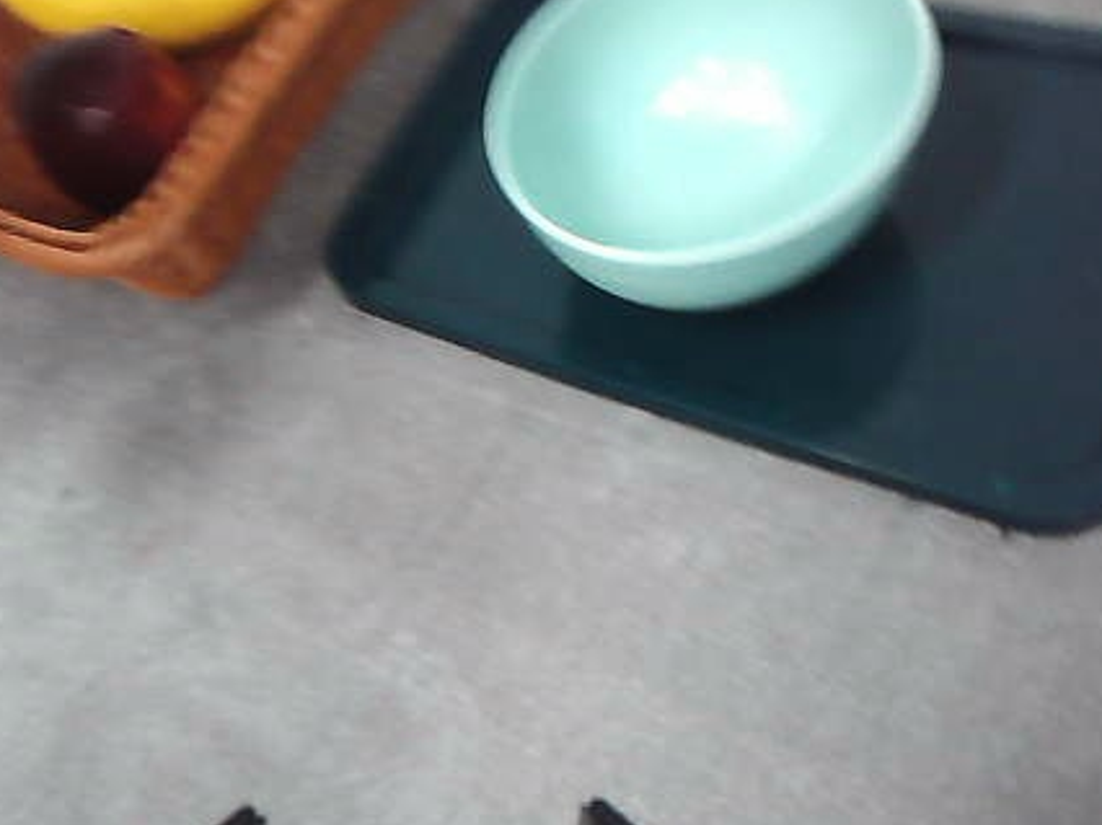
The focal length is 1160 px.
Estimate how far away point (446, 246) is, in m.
0.405
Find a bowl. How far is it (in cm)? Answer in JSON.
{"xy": [710, 112], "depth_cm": 37.7}
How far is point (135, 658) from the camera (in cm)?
37.8
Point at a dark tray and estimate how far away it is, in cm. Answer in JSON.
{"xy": [997, 360], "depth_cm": 32.4}
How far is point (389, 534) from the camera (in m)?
0.368
